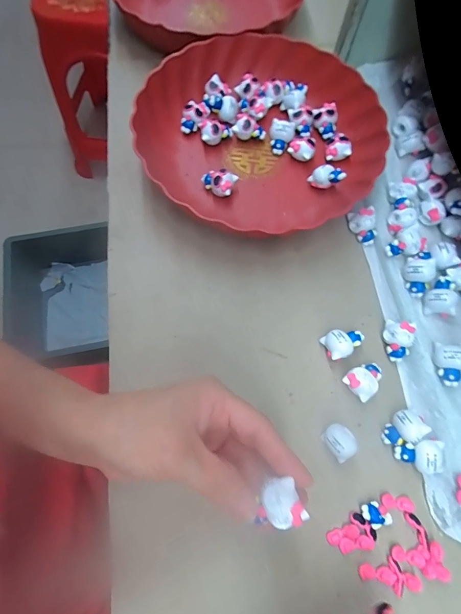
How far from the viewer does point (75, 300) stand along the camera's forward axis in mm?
1079

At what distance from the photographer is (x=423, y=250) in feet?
1.07

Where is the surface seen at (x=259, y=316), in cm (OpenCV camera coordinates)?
(2.7, 0.9, 32.1)

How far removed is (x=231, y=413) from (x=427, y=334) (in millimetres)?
201

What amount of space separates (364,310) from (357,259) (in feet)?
0.18

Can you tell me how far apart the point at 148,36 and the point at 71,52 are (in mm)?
665

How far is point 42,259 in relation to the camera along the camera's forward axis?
1.04 m

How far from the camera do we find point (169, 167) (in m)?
0.36

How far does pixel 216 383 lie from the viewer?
21.7cm

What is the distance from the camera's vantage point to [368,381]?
0.29 metres

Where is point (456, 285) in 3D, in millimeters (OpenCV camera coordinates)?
(198, -19, 307)

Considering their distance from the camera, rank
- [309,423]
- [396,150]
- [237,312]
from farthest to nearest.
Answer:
[396,150], [237,312], [309,423]

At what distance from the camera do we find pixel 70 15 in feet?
2.75

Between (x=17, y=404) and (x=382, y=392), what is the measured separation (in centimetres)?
27.9

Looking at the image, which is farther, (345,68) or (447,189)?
(345,68)

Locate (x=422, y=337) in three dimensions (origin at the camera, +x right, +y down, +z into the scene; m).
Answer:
(0.168, 0.027, 0.306)

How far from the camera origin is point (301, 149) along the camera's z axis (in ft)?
1.20

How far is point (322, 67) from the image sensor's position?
378 millimetres

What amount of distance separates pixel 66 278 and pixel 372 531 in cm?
105.3

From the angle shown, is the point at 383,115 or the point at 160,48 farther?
the point at 160,48

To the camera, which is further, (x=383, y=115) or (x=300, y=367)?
(x=383, y=115)

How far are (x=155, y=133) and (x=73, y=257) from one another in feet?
2.67

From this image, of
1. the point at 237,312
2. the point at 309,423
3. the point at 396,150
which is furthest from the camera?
the point at 396,150
